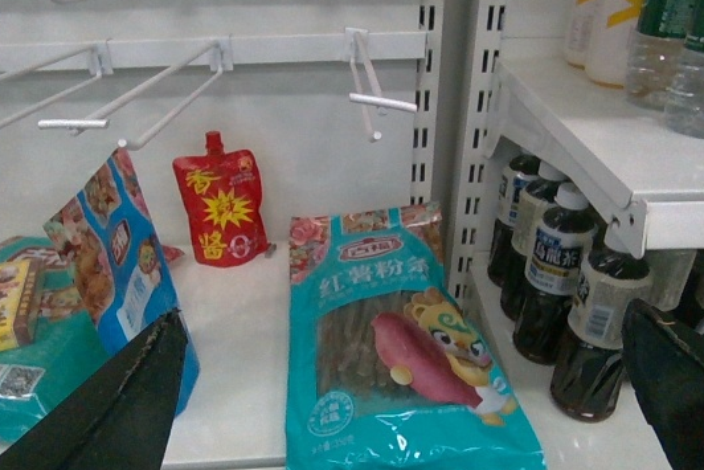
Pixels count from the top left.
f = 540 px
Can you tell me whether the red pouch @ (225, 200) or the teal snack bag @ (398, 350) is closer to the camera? It looks like the teal snack bag is nearer.
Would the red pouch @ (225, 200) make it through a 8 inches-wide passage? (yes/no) yes
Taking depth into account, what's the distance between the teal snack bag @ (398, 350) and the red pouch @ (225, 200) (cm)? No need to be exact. Around 29 centimeters, point to point.
